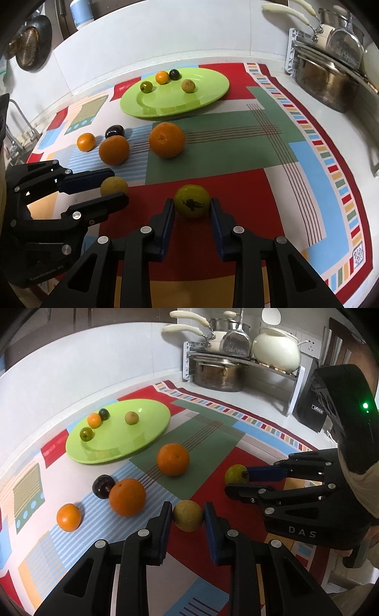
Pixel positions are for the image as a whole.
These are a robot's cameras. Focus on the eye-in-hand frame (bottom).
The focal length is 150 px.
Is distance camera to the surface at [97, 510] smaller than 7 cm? no
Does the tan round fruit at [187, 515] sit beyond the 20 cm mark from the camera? no
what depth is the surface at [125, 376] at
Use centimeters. 33.0 cm
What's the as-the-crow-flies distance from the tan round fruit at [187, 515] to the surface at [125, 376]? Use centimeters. 41.5 cm
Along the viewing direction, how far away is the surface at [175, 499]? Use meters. 0.167 m
